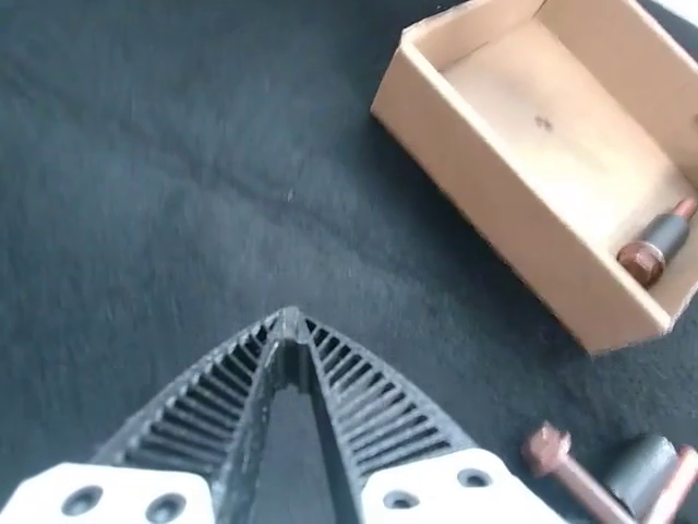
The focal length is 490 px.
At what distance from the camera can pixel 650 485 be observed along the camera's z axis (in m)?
0.180

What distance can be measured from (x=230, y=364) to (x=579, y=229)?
5.41 inches

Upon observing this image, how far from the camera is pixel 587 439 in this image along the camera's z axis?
0.193 metres

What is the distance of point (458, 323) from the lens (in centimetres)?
19.6

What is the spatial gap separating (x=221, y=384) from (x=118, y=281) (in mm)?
85

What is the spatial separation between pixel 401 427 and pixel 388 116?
157mm

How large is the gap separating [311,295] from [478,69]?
0.507ft

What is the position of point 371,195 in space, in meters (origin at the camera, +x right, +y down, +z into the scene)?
(0.014, -0.024, 0.208)

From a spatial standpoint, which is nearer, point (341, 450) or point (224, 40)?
point (341, 450)

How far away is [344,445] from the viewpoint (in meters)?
0.085

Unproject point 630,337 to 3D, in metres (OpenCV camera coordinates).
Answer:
(0.111, 0.032, 0.188)

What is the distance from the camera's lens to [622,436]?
0.199 m

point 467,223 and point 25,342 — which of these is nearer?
point 25,342

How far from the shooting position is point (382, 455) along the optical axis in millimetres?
84

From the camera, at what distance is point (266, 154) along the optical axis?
20.1 cm

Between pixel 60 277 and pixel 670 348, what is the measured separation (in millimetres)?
251

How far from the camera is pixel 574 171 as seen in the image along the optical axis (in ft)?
0.809

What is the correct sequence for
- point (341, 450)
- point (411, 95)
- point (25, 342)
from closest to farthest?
1. point (341, 450)
2. point (25, 342)
3. point (411, 95)

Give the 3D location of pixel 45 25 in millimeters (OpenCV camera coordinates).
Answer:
(-116, -90, 197)

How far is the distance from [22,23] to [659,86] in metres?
0.301

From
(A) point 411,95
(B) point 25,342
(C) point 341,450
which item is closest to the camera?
(C) point 341,450

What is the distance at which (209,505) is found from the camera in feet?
0.232
